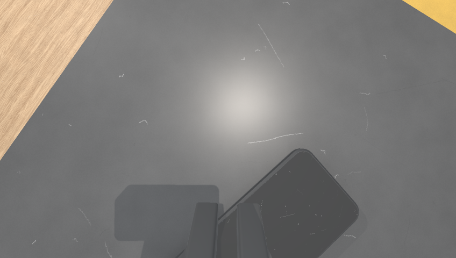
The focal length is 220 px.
In order to align with the phone, should the arm translate left or right? Answer in JSON.
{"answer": "right"}

From where this photo was taken, how far away is the phone (centimeters)? Answer in JSON.
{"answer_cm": 16.0}

which direction should the robot hand go, and how much, to face the spot at pixel (431, 67) straight on
(Unit: centimeters) Answer in JSON. Count right and up as positive.
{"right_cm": 17.0, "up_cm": 4.7}

